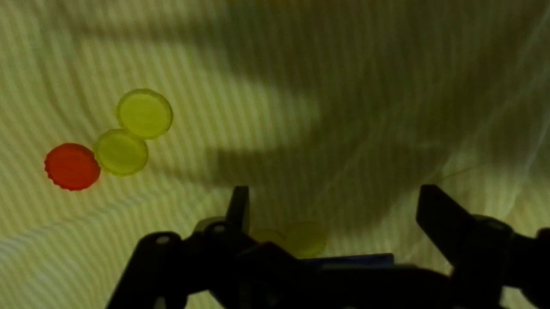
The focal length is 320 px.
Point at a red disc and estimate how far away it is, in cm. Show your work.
Pixel: (73, 170)
Edge pixels: (61, 144), (82, 189)
Apparent size = sqrt((82 - 61)**2 + (189 - 144)**2) = 50 px
Real size ~ 3.3 cm
Depth = focal length * real size / apparent size = 320 * 3.3 / 50 = 21.1 cm
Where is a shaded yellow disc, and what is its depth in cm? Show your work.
Pixel: (306, 235)
Edge pixels: (286, 240), (327, 240)
Apparent size = 327 - 286 = 41 px
Real size ~ 3.2 cm
Depth = focal length * real size / apparent size = 320 * 3.2 / 41 = 25.0 cm
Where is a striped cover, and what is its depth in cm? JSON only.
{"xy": [350, 100], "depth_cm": 20.2}
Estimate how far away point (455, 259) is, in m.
0.130
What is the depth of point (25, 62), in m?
0.191
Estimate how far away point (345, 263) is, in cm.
24.0
